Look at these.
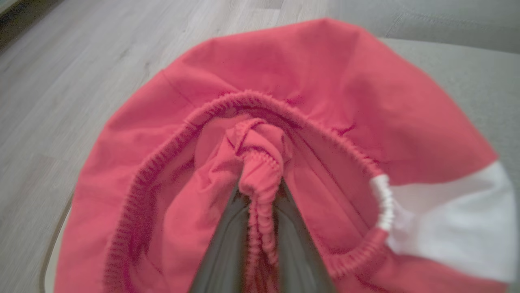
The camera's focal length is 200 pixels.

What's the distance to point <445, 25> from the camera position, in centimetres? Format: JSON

{"estimate_cm": 30.5}

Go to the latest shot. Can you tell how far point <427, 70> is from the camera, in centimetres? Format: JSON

{"estimate_cm": 19.3}

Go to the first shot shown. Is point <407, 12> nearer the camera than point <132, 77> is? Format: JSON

{"estimate": true}

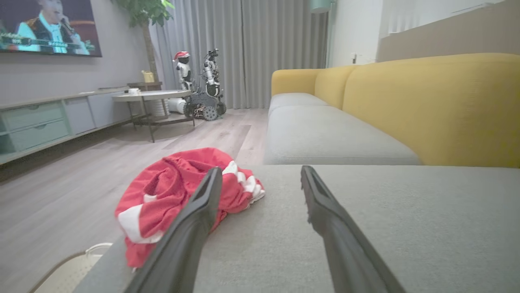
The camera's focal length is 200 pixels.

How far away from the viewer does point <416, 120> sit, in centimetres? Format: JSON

{"estimate_cm": 77.2}

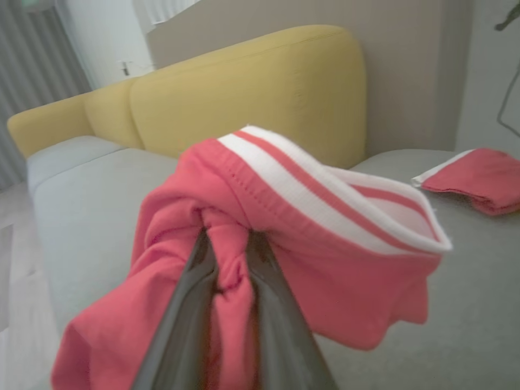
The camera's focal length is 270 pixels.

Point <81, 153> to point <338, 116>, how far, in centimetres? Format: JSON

{"estimate_cm": 148.2}

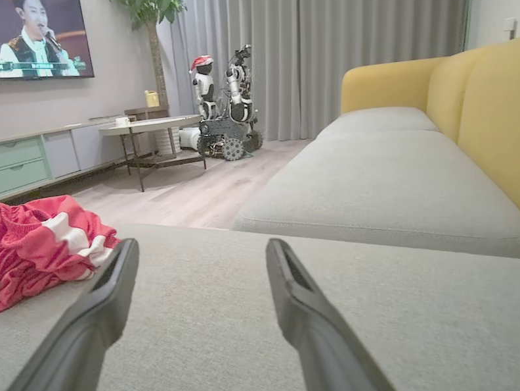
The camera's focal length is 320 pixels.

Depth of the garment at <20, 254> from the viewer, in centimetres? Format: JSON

{"estimate_cm": 35.2}

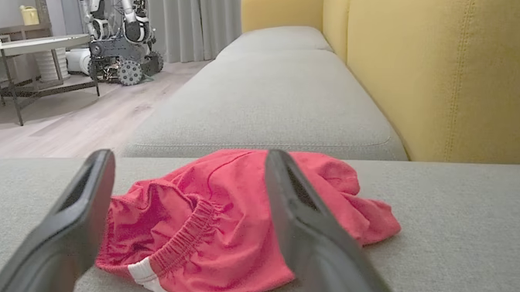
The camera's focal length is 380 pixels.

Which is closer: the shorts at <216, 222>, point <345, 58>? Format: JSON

{"estimate": "shorts at <216, 222>"}

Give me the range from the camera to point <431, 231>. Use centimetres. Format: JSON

{"estimate_cm": 37.7}

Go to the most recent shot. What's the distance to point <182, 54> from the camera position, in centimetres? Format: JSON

{"estimate_cm": 391.2}

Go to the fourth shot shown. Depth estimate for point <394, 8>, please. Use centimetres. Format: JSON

{"estimate_cm": 334.2}

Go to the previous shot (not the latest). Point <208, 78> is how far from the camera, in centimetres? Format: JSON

{"estimate_cm": 374.8}

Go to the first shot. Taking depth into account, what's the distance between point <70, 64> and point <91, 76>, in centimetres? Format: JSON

{"estimate_cm": 19.4}

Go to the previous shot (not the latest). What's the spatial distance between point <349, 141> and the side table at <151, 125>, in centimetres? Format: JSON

{"estimate_cm": 142.3}

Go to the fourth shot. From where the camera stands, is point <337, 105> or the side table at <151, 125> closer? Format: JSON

{"estimate": "side table at <151, 125>"}

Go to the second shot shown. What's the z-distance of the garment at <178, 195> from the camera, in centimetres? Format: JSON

{"estimate_cm": 29.6}

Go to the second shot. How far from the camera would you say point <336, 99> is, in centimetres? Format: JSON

{"estimate_cm": 177.6}

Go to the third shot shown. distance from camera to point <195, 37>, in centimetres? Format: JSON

{"estimate_cm": 123.0}

